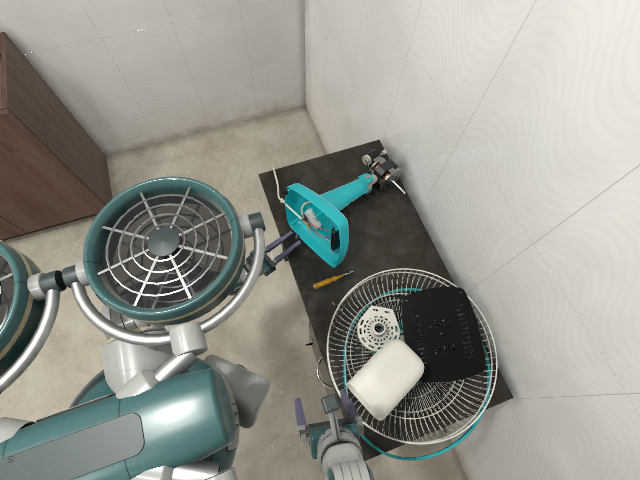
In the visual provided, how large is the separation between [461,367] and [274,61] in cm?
175.3

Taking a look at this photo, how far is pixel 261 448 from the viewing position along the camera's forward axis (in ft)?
5.35

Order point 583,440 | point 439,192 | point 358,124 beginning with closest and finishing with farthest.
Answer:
1. point 583,440
2. point 439,192
3. point 358,124

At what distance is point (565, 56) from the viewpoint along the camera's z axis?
0.59 m

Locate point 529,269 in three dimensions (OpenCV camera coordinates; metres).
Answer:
(0.451, 0.063, 0.822)

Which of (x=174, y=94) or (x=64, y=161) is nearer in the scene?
(x=64, y=161)

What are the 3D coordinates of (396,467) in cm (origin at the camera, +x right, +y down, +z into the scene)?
(32.3, 96.0, 161.3)

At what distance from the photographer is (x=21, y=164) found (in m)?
1.54

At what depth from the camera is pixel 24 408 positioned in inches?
65.89

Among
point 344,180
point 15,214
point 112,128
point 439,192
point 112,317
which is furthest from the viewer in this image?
point 112,128

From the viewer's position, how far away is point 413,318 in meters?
1.04

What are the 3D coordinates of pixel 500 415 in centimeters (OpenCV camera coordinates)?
(54.3, 52.8, 115.1)

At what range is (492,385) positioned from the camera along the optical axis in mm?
1044

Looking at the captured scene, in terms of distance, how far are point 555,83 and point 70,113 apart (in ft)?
6.81

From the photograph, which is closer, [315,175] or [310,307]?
[310,307]

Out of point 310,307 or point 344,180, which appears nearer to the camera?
point 310,307

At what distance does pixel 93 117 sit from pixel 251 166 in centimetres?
82.9

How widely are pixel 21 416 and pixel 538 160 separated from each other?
7.064 feet

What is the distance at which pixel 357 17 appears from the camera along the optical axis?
1.28m

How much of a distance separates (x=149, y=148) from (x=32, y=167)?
28.86 inches

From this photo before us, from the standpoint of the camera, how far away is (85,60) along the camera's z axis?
66.45 inches

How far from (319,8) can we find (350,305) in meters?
1.27

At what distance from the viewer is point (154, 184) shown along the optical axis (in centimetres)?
62.9
